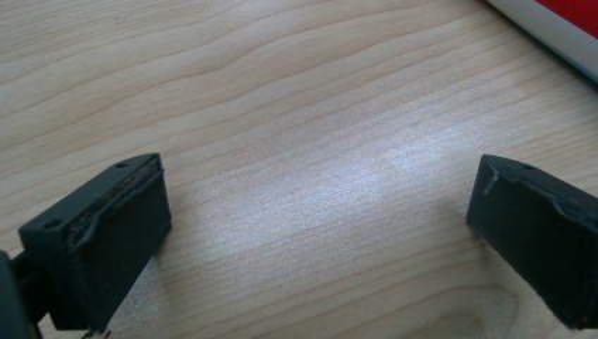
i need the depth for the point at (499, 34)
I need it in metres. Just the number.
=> 0.13
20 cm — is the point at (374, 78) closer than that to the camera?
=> yes
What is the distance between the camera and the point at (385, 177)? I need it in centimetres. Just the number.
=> 10
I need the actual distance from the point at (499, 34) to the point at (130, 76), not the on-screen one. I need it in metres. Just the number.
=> 0.15
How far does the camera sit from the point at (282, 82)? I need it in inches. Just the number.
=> 5
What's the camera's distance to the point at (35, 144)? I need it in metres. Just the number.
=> 0.11
